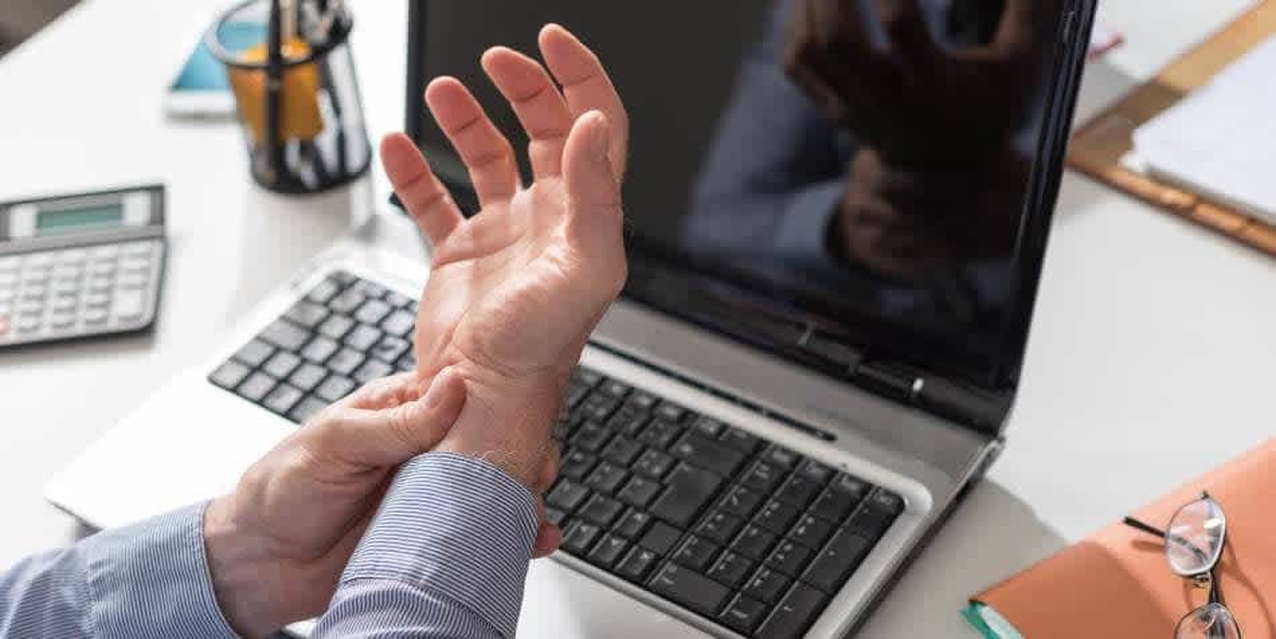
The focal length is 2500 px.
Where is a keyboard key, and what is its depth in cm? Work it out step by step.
Pixel: (689, 590)
Edge pixels: (656, 576), (725, 602)
Size in pixels = √((725 − 656)² + (602 − 576)²) = 74 px
Actual size ≈ 3.5 cm
Depth = focal length × actual size ÷ size in pixels = 2500 × 3.5 ÷ 74 = 118.2 cm
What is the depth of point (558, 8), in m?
1.298
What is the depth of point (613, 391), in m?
1.277
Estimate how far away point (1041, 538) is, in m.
1.243
